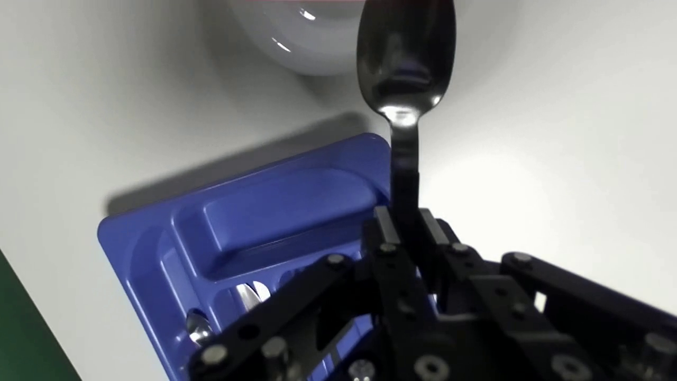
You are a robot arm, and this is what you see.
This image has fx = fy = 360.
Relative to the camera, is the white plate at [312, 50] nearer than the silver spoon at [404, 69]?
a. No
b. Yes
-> a.
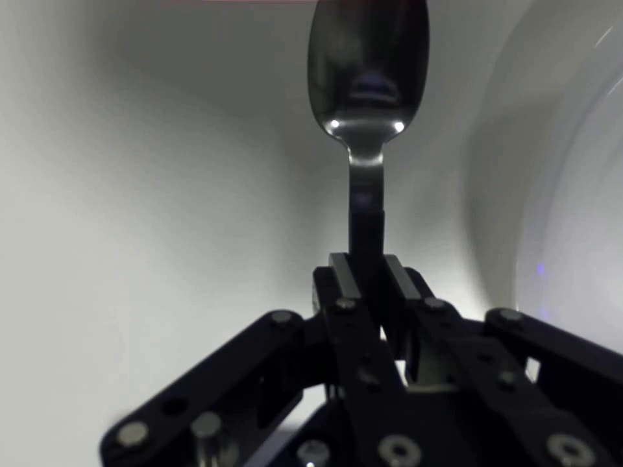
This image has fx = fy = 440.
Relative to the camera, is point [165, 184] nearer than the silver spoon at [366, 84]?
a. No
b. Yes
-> a.
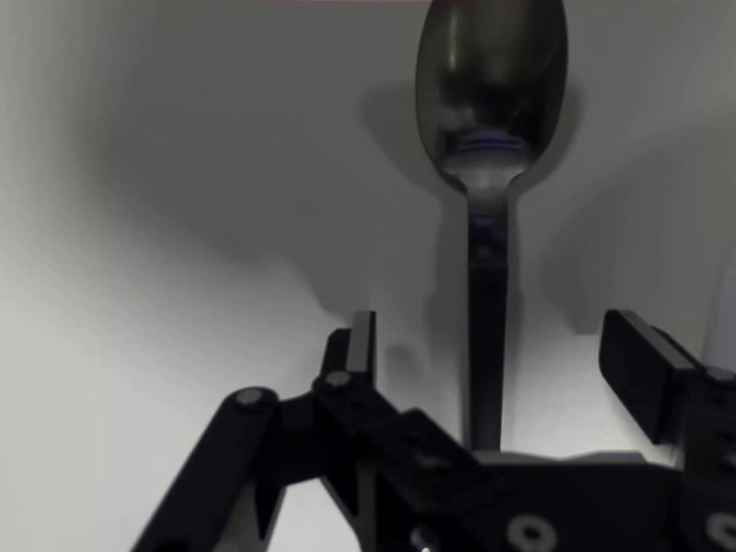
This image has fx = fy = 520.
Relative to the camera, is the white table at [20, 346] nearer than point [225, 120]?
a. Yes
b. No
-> b.
